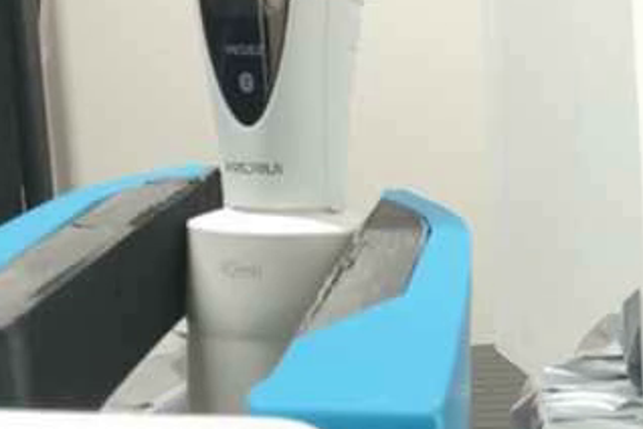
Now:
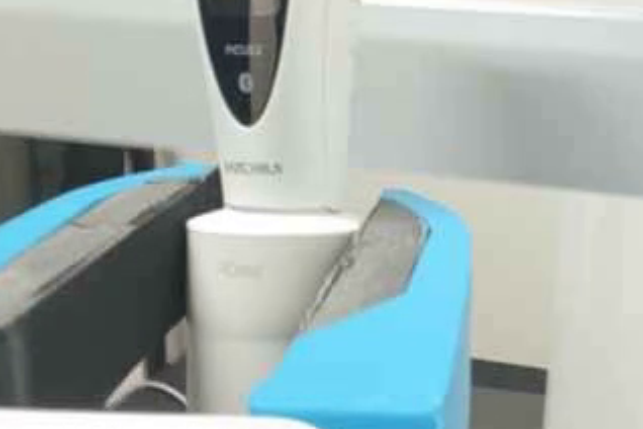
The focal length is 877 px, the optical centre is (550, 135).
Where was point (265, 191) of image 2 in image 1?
moved
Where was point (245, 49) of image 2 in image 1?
moved
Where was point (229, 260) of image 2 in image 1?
moved
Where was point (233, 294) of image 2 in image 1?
moved
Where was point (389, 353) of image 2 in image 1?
on the gripper
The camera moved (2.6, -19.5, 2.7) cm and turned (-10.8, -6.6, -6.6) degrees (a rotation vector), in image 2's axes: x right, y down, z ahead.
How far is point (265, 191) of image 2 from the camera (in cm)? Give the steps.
Match in image 1: it moved, so can't triangulate
Depth ≈ 12.4 cm
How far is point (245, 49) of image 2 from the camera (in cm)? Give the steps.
Match in image 1: it moved, so can't triangulate
Depth ≈ 12.0 cm
